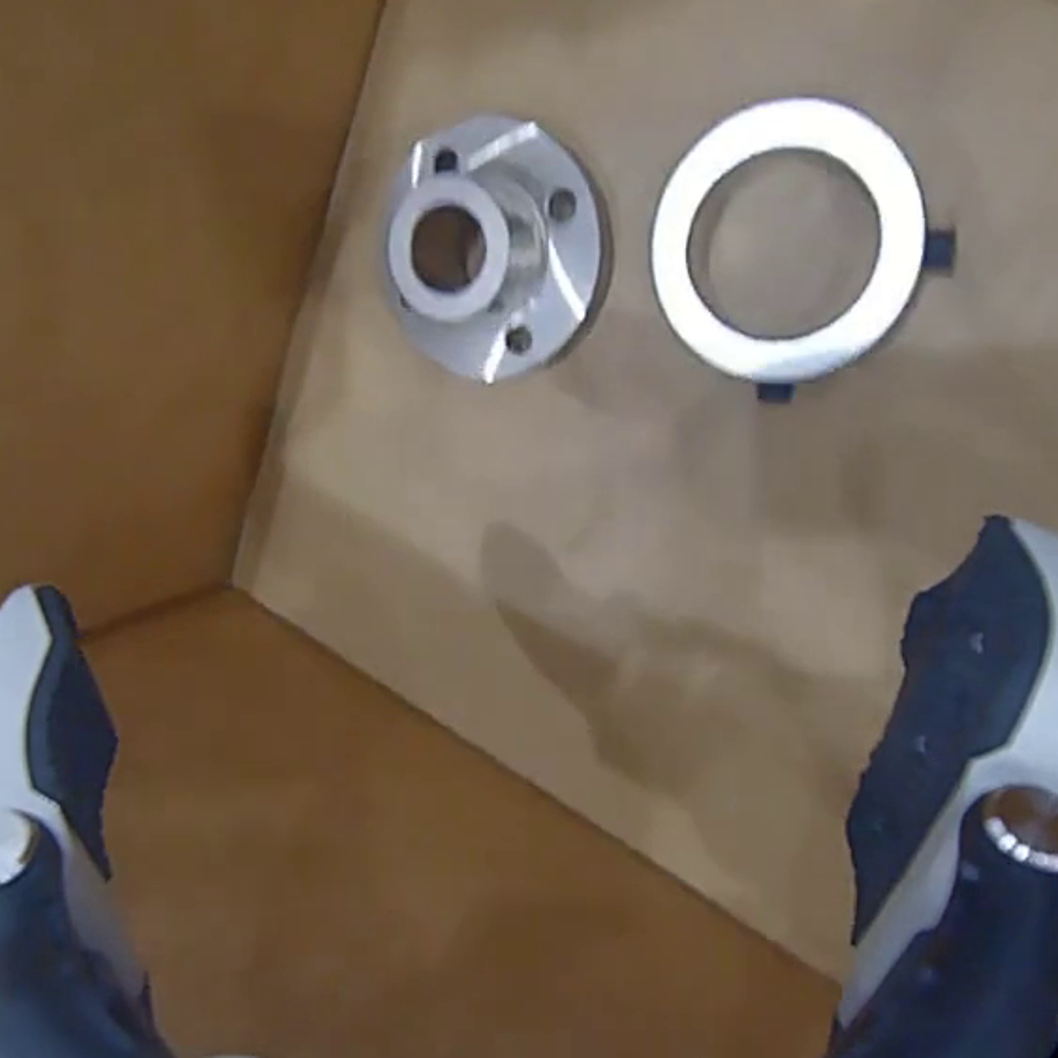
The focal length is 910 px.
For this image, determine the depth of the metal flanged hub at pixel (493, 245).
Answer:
It's about 18.3cm away.
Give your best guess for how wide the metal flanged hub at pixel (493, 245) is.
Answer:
Something like 4.7cm.
